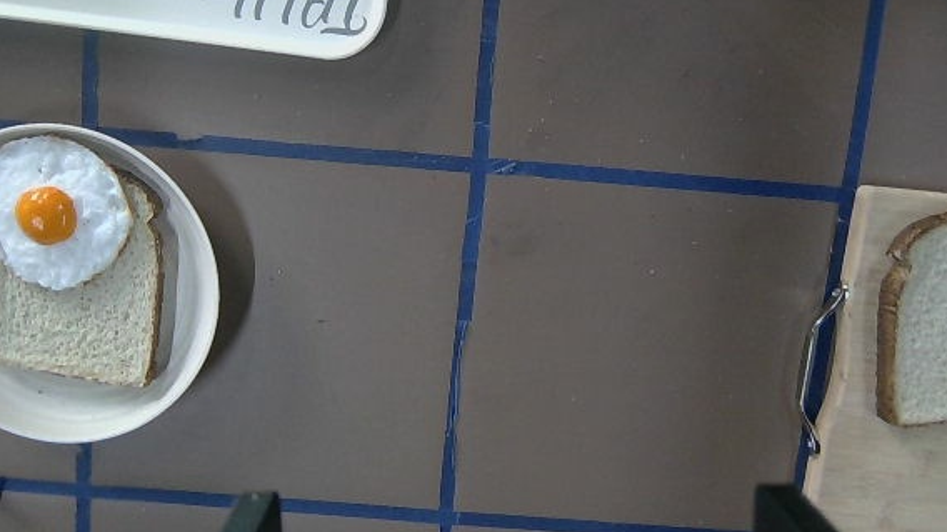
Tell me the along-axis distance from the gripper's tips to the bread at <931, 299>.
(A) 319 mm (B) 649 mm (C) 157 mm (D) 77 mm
A
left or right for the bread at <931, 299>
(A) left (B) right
B
